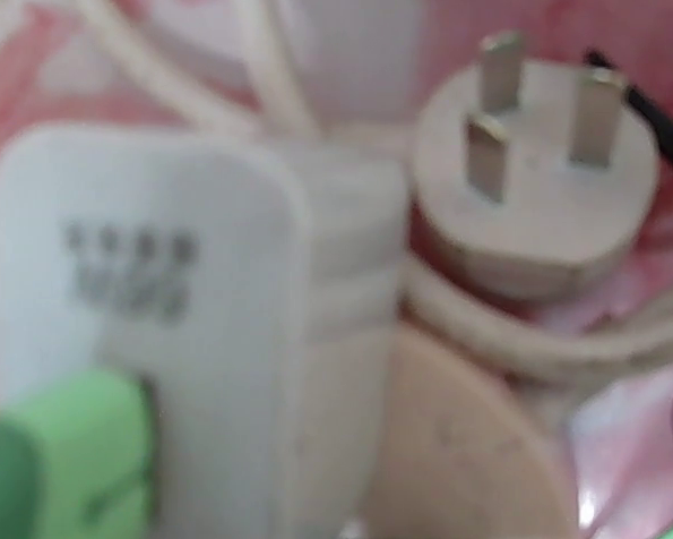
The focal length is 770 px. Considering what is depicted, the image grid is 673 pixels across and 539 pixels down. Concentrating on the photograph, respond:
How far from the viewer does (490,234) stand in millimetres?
105

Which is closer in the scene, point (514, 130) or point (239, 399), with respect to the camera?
point (239, 399)

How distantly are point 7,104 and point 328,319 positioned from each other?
0.108 meters

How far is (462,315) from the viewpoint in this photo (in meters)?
0.121

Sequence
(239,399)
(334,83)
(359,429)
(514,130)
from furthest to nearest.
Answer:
(334,83), (514,130), (359,429), (239,399)

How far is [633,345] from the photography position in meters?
0.119

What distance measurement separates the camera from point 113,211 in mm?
55

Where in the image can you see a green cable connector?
(75, 455)

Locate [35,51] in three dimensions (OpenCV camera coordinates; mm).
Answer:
(-60, -43, 136)

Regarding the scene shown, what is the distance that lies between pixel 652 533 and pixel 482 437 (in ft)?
0.255

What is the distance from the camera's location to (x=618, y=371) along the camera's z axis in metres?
0.121

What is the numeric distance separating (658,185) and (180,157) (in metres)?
0.098

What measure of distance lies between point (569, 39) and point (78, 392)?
102 millimetres

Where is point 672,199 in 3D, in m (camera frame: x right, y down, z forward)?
(0.059, -0.012, 0.124)

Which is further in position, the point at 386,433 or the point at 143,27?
the point at 143,27

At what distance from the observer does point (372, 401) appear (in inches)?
3.36

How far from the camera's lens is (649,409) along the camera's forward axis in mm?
134

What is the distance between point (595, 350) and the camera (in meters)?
0.120

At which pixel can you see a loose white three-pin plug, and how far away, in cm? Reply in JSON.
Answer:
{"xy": [533, 195], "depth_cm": 10.5}
